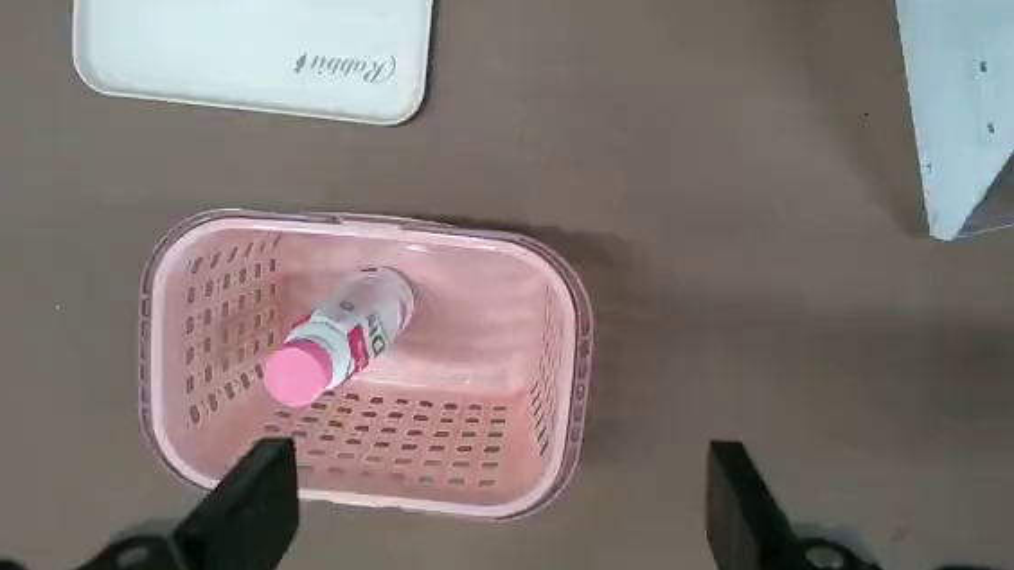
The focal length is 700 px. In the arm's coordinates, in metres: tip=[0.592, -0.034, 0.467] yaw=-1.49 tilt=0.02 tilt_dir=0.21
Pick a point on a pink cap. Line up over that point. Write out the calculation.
Pink cap: at (299, 371)
Going straight down, the gripper lands at: (540, 254)
Gap right in the image ≈ -0.147 m
Gap up in the image ≈ -0.067 m
Image right, in the arm's axes = (cos(yaw), sin(yaw)) = (cos(-1.49), sin(-1.49)) = (0.081, -0.997)
Image up, in the arm's axes = (-sin(yaw), cos(yaw)) = (0.997, 0.081)
Move = gap right × image right + gap up × image up = -0.147 × (0.081, -0.997) + (-0.067) × (0.997, 0.081) = (-0.079, 0.141) m
New position = tip + move = (0.592, -0.034) + (-0.079, 0.141) = (0.513, 0.107) m
Distance to move = √((-0.079)² + 0.141²) = 0.162 m
Lined up to begin with (within 0.02 m)? 0.162 ≥ 0.02, so no
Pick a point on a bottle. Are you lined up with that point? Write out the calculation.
Bottle: at (364, 317)
Going straight down, the gripper lands at: (540, 254)
Gap right in the image ≈ -0.128 m
Gap up in the image ≈ -0.052 m
Image right, in the arm's axes = (cos(yaw), sin(yaw)) = (cos(-1.49), sin(-1.49)) = (0.081, -0.997)
Image up, in the arm's axes = (-sin(yaw), cos(yaw)) = (0.997, 0.081)
Move = gap right × image right + gap up × image up = -0.128 × (0.081, -0.997) + (-0.052) × (0.997, 0.081) = (-0.062, 0.123) m
New position = tip + move = (0.592, -0.034) + (-0.062, 0.123) = (0.530, 0.089) m
Distance to move = √((-0.062)² + 0.123²) = 0.138 m
Lined up (within 0.02 m)? 0.138 ≥ 0.02, so no
